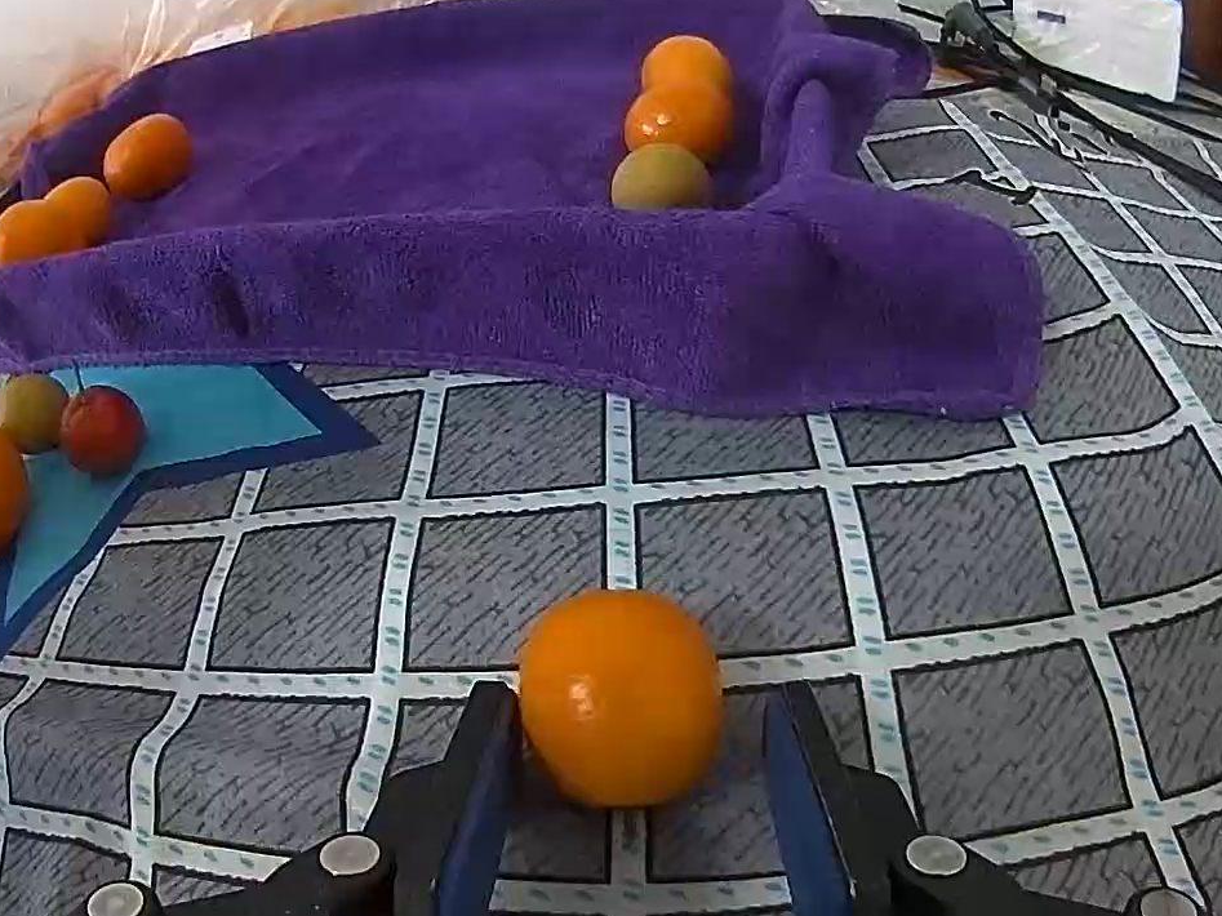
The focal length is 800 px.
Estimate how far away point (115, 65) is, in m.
0.372
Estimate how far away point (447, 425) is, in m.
0.174
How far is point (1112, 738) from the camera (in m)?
0.112
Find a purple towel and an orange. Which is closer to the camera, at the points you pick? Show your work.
Purple towel: pixel (392, 192), depth ≈ 24.0 cm
Orange: pixel (622, 710), depth ≈ 10.5 cm
Comparison: 10.5 < 24.0
Closer: orange
